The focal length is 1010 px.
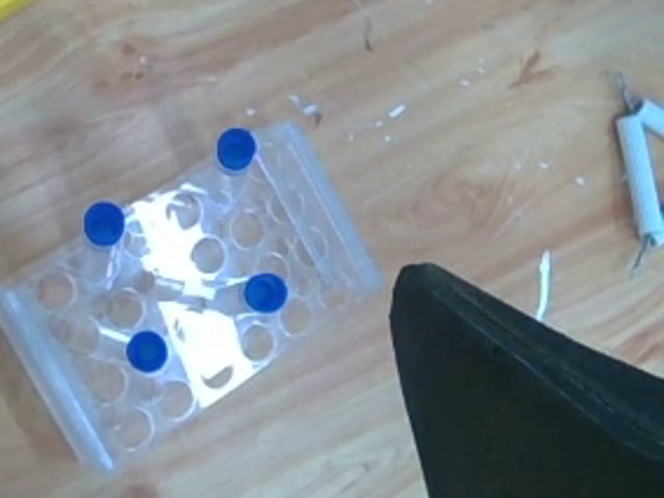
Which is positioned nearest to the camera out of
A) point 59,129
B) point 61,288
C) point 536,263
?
point 61,288

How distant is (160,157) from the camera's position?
1.324ft

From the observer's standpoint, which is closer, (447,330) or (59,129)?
(447,330)

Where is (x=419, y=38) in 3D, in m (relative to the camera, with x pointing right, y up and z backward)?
(0.038, 0.094, -0.464)

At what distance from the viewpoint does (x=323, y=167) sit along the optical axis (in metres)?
0.440

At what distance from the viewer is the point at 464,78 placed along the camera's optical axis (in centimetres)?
47.5

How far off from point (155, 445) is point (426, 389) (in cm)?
24.7

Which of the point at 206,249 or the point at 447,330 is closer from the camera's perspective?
the point at 447,330

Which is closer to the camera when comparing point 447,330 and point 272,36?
point 447,330

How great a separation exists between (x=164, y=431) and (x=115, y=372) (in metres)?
0.029

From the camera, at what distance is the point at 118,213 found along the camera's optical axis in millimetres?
307

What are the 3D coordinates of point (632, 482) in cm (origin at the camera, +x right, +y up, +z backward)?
(2.3, -1.8, -9.0)

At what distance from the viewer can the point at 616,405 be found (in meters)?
0.099

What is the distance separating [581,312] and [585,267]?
20 millimetres

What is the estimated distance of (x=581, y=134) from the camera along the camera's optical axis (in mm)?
506

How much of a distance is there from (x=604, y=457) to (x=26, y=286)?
0.921ft

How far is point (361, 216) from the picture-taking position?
44.8 centimetres

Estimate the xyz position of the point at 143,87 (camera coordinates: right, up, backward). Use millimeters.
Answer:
(-76, 65, -401)

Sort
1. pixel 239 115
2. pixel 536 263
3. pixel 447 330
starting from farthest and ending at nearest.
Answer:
pixel 536 263
pixel 239 115
pixel 447 330

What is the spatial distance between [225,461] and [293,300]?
7.3 centimetres

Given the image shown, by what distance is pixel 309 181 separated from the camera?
39.5cm

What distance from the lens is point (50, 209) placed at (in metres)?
0.381
